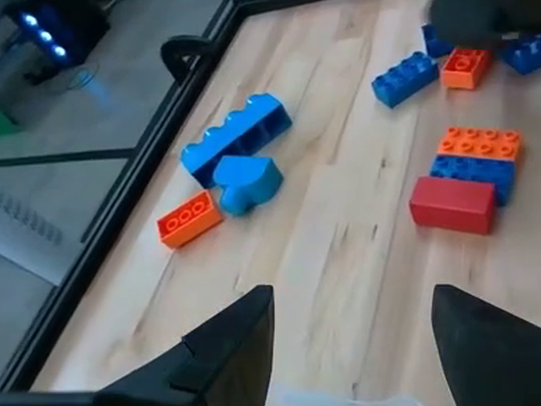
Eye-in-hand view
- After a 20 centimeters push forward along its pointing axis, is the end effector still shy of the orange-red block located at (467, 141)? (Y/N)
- Y
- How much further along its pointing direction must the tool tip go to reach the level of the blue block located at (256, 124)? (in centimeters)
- 39.6 centimeters
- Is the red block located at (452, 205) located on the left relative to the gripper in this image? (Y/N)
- N
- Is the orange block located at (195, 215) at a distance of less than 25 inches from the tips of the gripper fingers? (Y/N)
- Y
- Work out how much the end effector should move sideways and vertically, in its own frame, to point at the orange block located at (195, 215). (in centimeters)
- Left 13.2 centimeters, then down 8.4 centimeters
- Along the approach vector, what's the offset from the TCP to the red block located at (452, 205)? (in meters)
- 0.223 meters
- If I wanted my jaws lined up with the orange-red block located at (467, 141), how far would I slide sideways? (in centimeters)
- Right 12.2 centimeters
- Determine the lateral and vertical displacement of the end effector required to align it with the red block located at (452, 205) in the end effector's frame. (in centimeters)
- Right 9.6 centimeters, then down 4.0 centimeters
